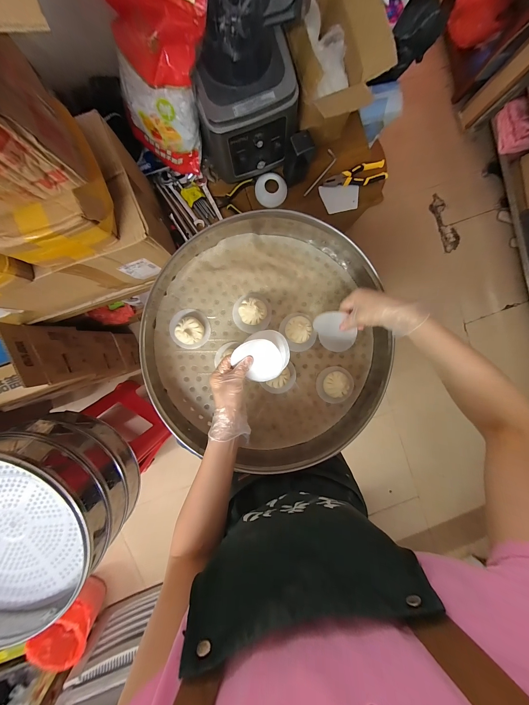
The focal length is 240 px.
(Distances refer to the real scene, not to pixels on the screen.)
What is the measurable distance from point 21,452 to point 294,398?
706 mm

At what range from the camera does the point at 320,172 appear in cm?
69.5

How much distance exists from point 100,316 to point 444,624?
132.1cm

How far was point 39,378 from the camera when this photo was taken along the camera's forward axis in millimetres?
685

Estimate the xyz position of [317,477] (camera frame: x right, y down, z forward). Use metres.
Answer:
(0.106, 0.248, 0.470)

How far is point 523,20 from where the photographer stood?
0.987 metres

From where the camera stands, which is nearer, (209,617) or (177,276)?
(209,617)

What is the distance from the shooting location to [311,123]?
23.30 inches

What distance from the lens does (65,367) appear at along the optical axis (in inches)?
29.98

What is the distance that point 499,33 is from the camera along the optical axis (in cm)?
114.6

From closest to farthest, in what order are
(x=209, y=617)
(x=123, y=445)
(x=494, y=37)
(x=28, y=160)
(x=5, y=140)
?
(x=209, y=617) → (x=5, y=140) → (x=28, y=160) → (x=123, y=445) → (x=494, y=37)

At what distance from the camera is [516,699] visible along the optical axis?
15.1 cm

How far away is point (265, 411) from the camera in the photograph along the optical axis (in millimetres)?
562

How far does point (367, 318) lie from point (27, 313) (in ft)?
3.056

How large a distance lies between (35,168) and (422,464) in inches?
76.39

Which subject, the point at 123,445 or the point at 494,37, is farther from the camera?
the point at 494,37

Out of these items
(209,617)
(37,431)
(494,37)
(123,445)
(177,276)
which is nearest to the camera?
(209,617)

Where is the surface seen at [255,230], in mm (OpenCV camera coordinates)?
(-20, -272, 525)

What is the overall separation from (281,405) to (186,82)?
0.706 meters

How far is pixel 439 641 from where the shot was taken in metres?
0.183

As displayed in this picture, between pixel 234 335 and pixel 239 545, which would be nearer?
pixel 239 545

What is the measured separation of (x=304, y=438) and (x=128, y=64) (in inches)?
34.37

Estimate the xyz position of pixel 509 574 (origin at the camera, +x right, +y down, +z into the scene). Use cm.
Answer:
(19.7, 17.9, 19.0)
